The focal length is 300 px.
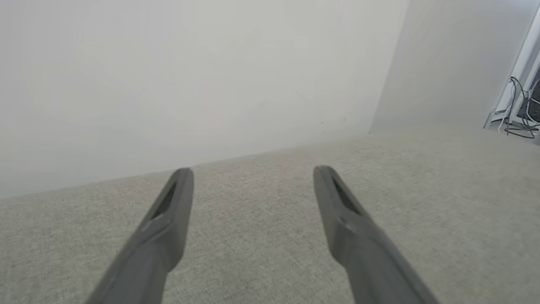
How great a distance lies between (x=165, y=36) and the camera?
1.135ft

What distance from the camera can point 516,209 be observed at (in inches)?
10.37

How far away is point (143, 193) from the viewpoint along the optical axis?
23.0 cm

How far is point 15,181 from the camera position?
31.4 cm

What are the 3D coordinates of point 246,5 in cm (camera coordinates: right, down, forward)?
(-3.3, -19.5, 39.1)

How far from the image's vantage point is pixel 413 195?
10.37 inches

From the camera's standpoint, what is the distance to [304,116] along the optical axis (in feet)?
1.844

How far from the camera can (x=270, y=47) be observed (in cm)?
44.6

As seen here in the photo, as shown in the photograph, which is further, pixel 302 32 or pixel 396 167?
pixel 302 32

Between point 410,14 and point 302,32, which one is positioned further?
point 410,14

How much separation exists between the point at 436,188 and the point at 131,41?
34.4 centimetres

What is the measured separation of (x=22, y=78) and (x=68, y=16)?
0.075 meters

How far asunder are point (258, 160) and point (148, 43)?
191mm

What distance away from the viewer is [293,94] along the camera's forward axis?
520 millimetres

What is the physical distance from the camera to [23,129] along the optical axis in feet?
0.977

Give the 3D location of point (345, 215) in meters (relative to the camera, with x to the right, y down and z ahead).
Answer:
(0.020, 0.017, 0.085)

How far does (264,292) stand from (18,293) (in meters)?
0.121

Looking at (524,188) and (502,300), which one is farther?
(524,188)

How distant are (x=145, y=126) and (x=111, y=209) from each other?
19.3 centimetres

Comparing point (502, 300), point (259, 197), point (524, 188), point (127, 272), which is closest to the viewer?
point (127, 272)

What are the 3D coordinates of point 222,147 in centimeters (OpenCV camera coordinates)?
(-7.6, -0.7, 47.5)

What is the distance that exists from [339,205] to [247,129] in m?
0.409

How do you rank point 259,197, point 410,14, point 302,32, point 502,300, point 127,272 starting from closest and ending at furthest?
point 127,272, point 502,300, point 259,197, point 302,32, point 410,14
